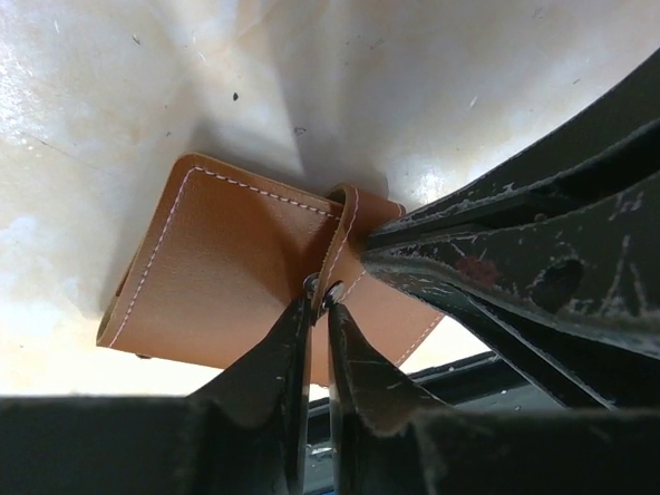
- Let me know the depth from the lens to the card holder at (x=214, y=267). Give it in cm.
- Approximately 14.0cm.
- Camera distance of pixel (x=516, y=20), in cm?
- Approximately 12.1cm.
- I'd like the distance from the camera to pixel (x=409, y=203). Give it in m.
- Approximately 0.153m.
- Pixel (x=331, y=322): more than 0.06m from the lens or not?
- Yes.
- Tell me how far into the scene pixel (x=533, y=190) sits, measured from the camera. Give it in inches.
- Approximately 3.2in.
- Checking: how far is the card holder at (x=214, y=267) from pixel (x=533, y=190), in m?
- Approximately 0.091m.
